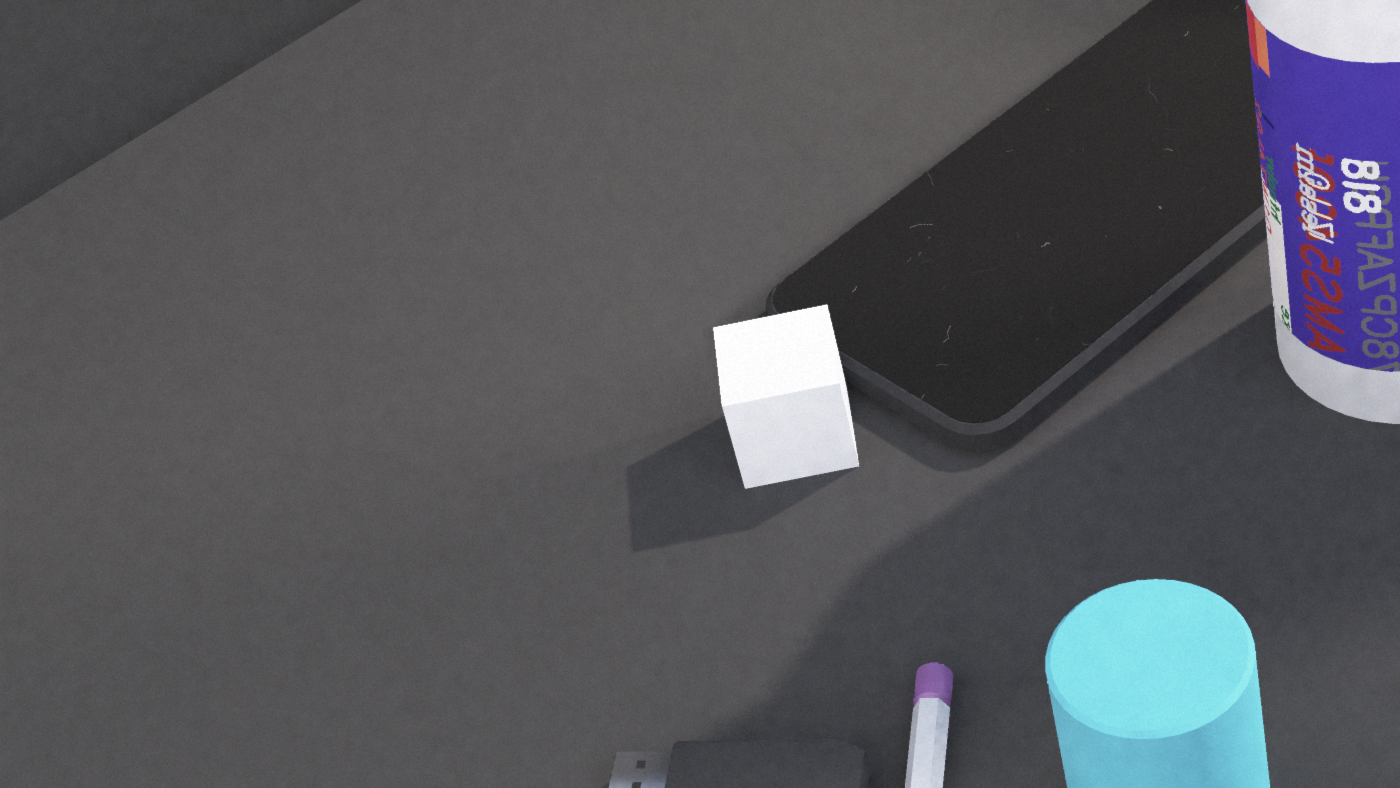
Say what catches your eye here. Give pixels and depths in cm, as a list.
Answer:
- block [785, 397]: 58.8 cm

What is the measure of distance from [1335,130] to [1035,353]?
9.6 cm

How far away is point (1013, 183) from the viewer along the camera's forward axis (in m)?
0.646

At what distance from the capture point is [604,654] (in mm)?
579

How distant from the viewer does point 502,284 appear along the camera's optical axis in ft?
2.201

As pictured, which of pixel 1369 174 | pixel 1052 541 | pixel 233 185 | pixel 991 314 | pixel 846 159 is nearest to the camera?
pixel 1369 174

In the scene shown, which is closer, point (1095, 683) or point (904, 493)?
point (1095, 683)

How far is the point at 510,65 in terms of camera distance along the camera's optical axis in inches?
28.91

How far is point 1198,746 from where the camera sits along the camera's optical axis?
0.463 metres

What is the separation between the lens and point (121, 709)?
1.954 feet

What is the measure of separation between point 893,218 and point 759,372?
0.071 meters

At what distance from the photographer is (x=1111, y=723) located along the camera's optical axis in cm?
46.3

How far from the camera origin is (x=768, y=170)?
26.82 inches

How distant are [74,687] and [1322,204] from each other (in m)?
0.279

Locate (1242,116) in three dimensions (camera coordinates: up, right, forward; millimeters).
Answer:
(64, 124, 647)

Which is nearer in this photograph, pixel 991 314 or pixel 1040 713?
pixel 1040 713

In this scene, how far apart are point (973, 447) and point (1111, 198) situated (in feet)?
0.251

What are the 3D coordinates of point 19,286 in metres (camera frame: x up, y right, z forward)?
(0.027, -0.171, 0.709)
